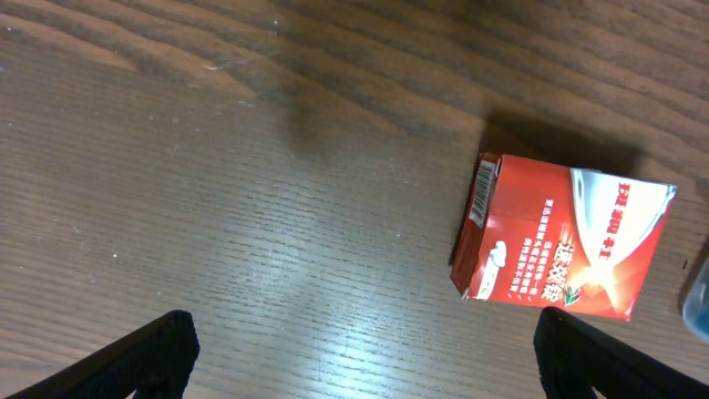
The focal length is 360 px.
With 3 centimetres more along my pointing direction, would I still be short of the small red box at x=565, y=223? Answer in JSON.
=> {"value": true}
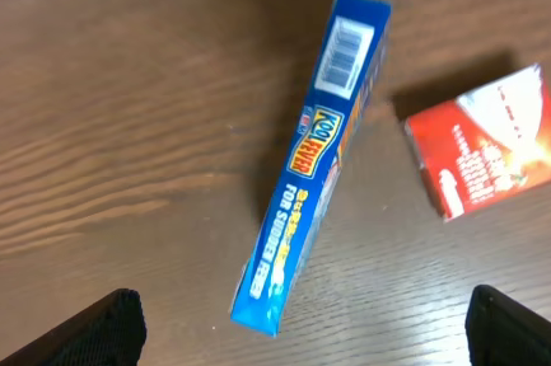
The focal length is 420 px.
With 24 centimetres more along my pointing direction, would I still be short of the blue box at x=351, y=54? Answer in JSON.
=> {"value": false}
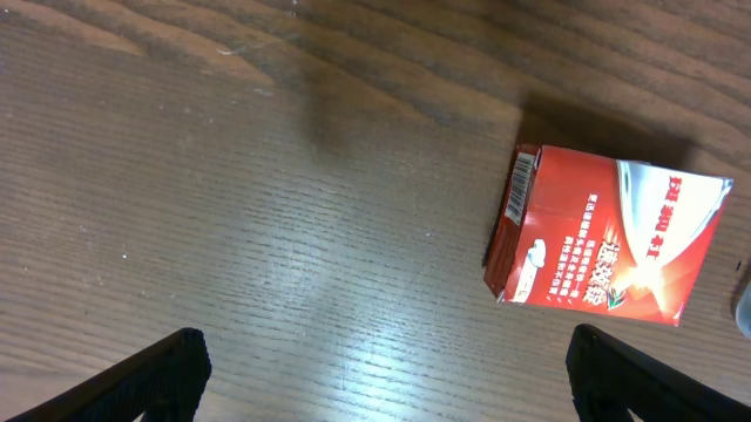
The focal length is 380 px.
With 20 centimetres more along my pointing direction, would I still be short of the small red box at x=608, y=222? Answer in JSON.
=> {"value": false}
